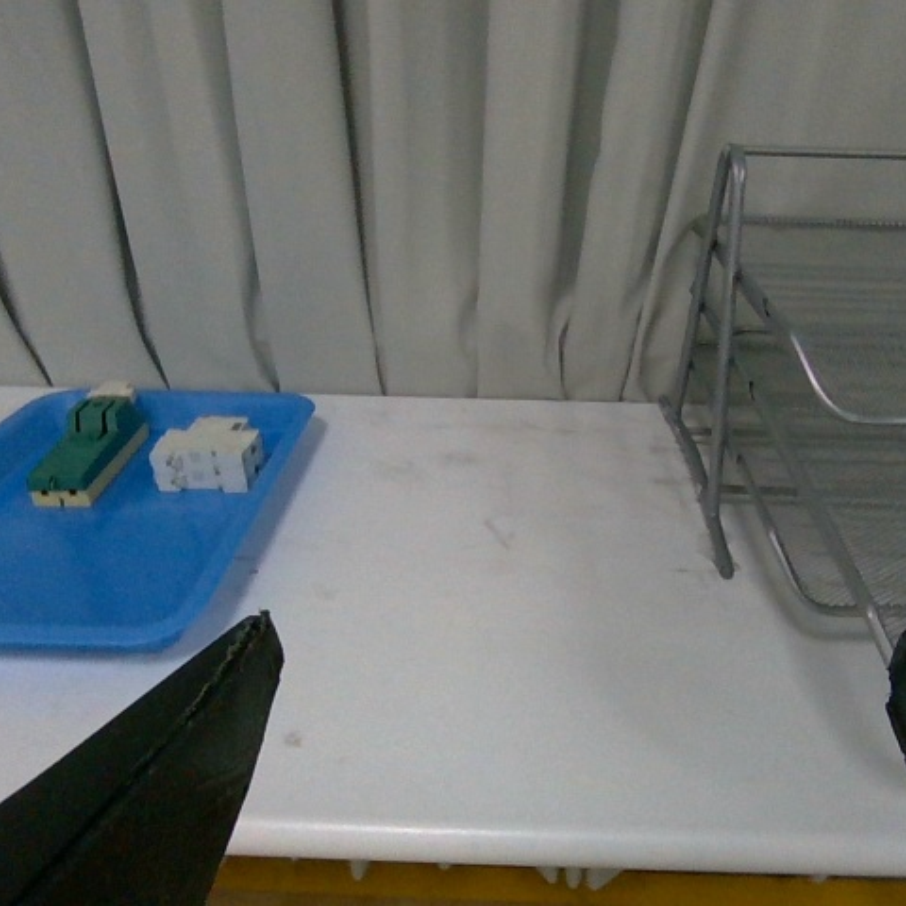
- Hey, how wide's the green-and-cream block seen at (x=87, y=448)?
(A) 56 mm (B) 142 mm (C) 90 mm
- A
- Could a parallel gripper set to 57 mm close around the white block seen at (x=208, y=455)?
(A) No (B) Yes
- A
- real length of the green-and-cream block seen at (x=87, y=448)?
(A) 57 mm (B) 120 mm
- B
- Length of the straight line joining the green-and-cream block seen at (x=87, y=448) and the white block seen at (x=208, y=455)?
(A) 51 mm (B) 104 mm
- B
